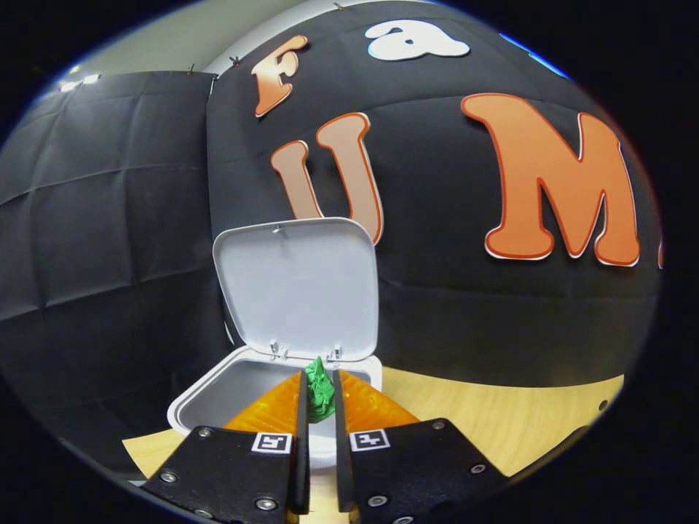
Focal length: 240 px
Operator: Please tell me the depth of the open bin at 207,397 as seen from the camera. (in cm) Leave out the unit.
Robot: 20.0
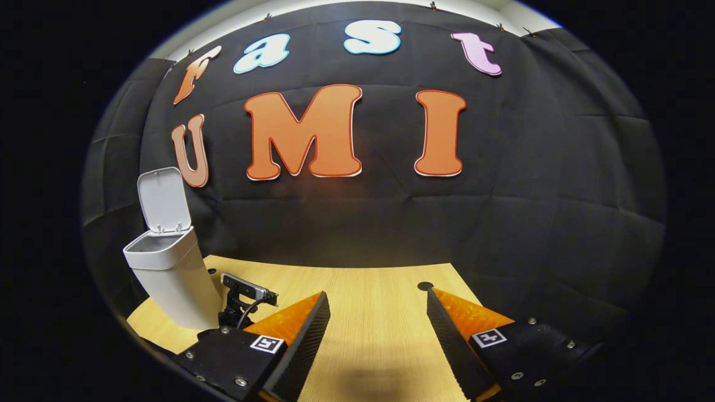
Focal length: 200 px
Operator: Please tell me the depth of the spot at 456,289 as seen from the camera. (in cm) Leave out the unit.
Robot: 51.8
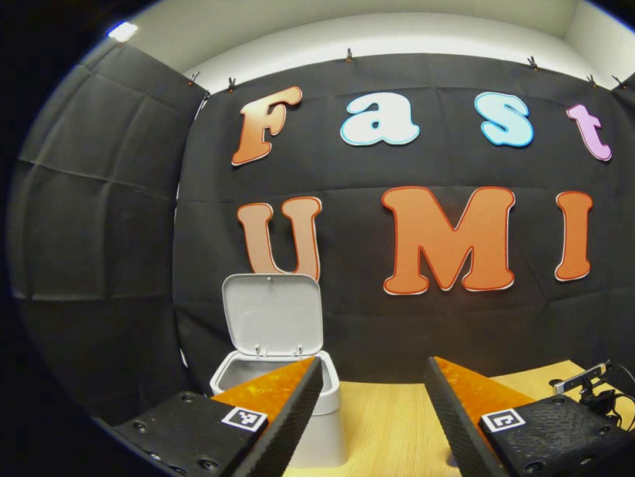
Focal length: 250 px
Operator: Please tell me the depth of the spot at 201,108 as seen from the camera. (in cm) Leave out the unit.
Robot: 100.3
